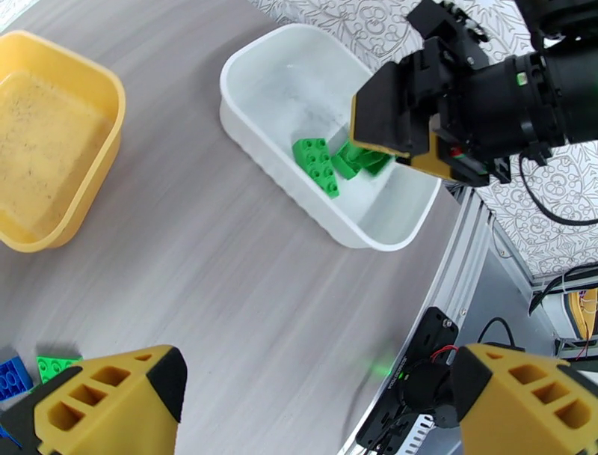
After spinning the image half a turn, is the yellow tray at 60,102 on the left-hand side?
no
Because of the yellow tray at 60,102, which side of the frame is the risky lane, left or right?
left
